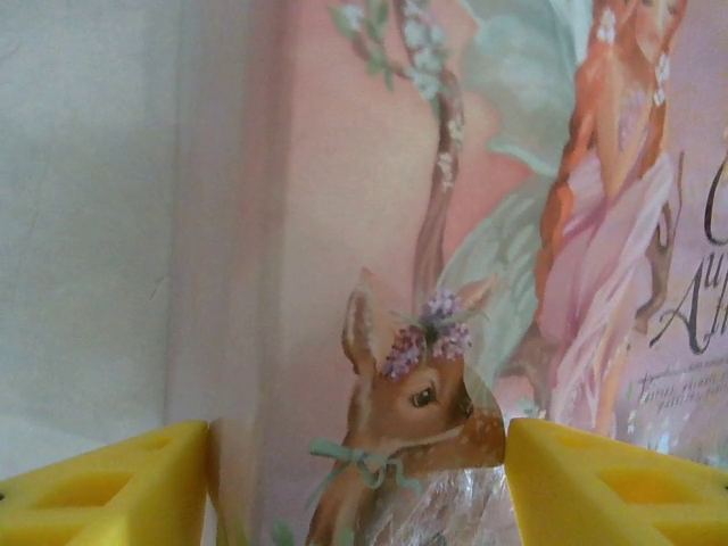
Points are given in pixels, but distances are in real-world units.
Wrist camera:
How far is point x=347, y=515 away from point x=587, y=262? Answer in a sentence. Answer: Measured point to point, point x=347, y=515 and point x=587, y=262 are 6.8 cm apart.
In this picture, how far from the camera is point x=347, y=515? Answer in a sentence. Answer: From where the picture was taken, point x=347, y=515 is about 7.2 cm away.
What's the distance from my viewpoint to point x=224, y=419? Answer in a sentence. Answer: The distance between the lens and point x=224, y=419 is 7.6 cm.
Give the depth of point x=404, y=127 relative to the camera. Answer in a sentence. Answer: Seen from the camera, point x=404, y=127 lies at a depth of 6.4 cm.
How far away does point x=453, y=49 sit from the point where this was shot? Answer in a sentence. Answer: The camera sees point x=453, y=49 at a depth of 6.5 cm.
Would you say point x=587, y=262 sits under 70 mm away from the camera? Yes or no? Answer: No.
